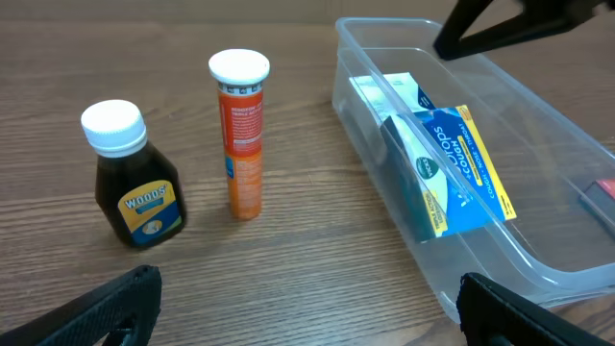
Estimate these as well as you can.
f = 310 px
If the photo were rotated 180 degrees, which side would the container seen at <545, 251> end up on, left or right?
Left.
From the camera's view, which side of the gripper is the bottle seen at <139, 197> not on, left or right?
Right.
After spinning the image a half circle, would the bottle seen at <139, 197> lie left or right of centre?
Right.
